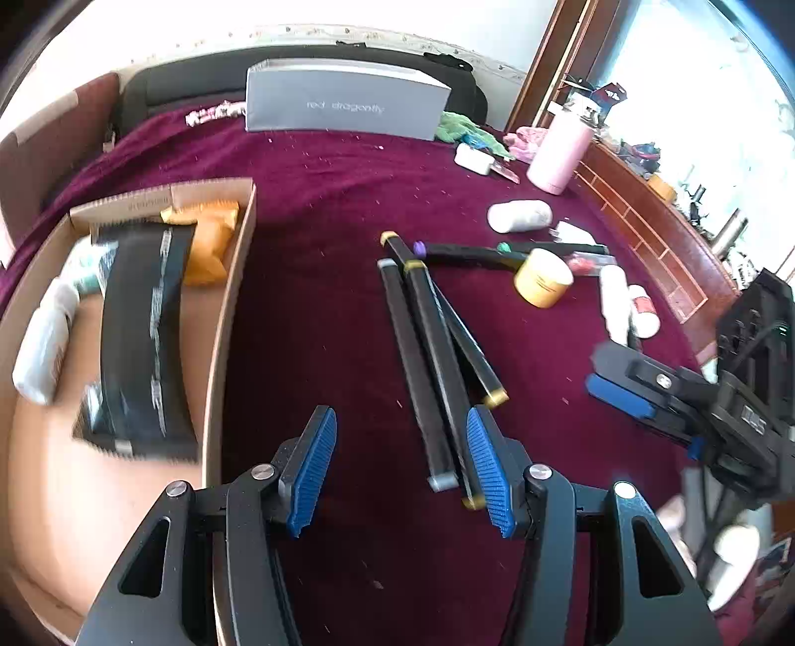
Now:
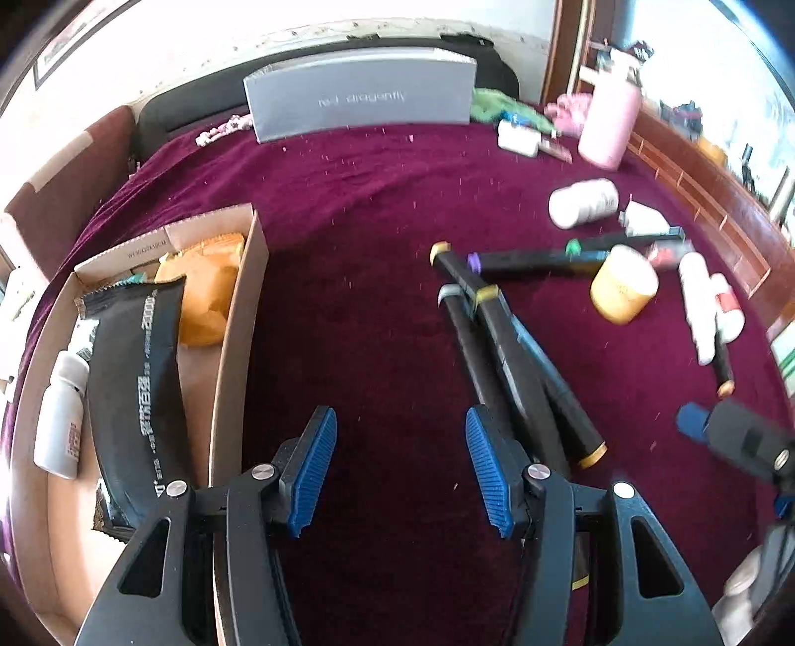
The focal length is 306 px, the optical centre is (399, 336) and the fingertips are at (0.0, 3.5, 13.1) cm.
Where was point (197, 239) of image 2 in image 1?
[196, 202]
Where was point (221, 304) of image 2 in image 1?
[219, 254]
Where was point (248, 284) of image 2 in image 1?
[244, 243]
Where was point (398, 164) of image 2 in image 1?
[367, 167]
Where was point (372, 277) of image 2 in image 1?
[338, 253]
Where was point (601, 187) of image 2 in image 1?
[537, 205]
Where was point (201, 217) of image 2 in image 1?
[207, 182]
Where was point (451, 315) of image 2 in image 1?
[383, 278]
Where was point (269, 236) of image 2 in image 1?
[258, 209]
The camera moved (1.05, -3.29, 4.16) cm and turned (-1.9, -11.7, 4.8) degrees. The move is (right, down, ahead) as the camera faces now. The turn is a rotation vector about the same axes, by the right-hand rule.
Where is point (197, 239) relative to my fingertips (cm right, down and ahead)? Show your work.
In image 1: (196, 202)
Lens distortion: too large to triangulate
Depth by eye ~ 16.4 cm
Right of the camera ~ -13.5 cm
Down from the camera ~ -6.5 cm
From the fingertips = (right, down, depth) - fingertips = (-13.5, -6.5, 16.4) - (0.0, 3.5, 13.1) = (-13.5, -10.0, 3.3) cm
Would the fingertips close on that exact spot? no
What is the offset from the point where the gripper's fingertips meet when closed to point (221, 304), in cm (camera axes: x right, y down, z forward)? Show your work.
In image 1: (219, 254)
Lens distortion: too large to triangulate
Depth by eye ~ 14.0 cm
Right of the camera ~ -9.3 cm
Down from the camera ~ -1.7 cm
From the fingertips = (right, down, depth) - fingertips = (-9.3, -1.7, 14.0) - (0.0, 3.5, 13.1) = (-9.3, -5.2, 0.9) cm
Would the fingertips close on that exact spot? no
